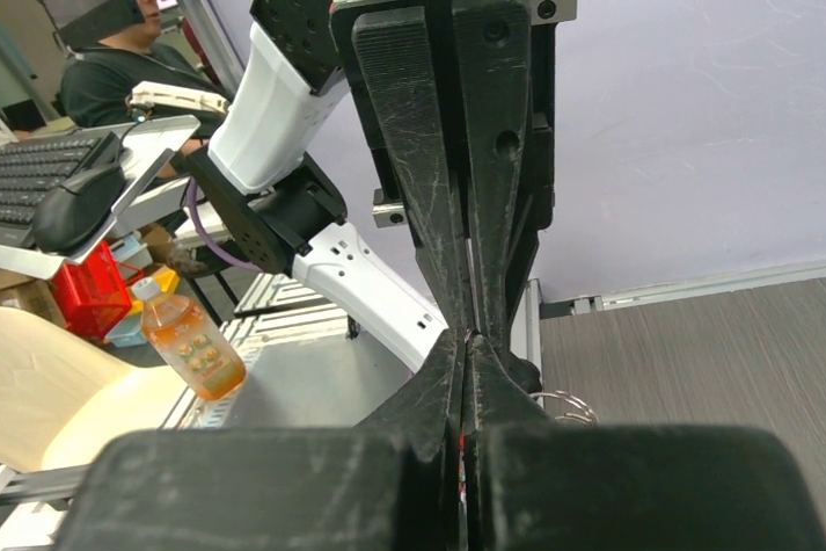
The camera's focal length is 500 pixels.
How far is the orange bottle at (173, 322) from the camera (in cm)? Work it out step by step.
True size ~ 20.3 cm
Edge pixels: (140, 279), (228, 393)
Size in the image = sqrt((228 - 140)**2 + (393 - 279)**2) = 144 px
Depth = focal length * true size / size in the image = 500 * 20.3 / 144 = 70.5 cm
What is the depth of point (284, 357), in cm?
80.2
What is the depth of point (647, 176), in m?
0.664
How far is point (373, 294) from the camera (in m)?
0.453
